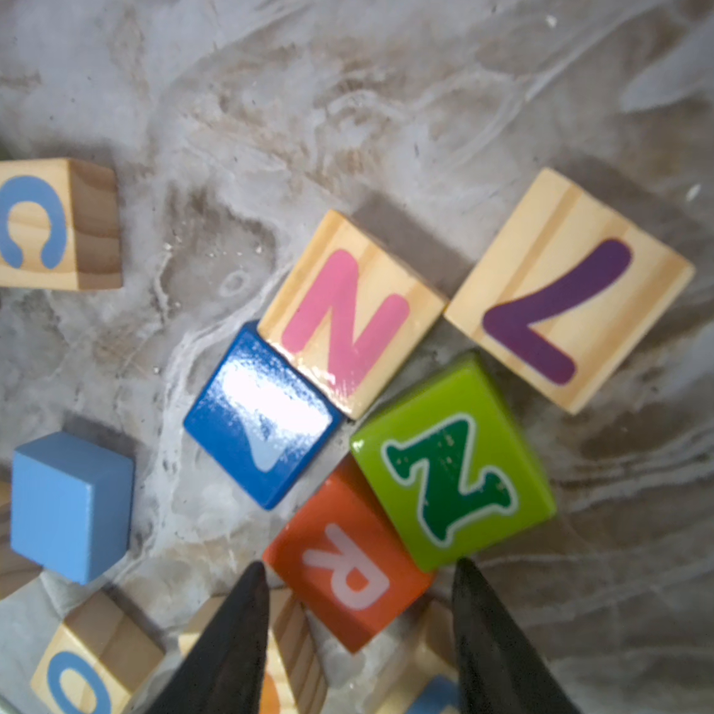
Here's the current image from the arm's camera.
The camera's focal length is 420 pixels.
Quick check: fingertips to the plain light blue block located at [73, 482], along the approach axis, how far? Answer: Still 0.022 m.
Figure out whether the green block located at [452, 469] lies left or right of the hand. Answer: I'm going with right.
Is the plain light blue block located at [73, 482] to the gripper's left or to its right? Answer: Left.
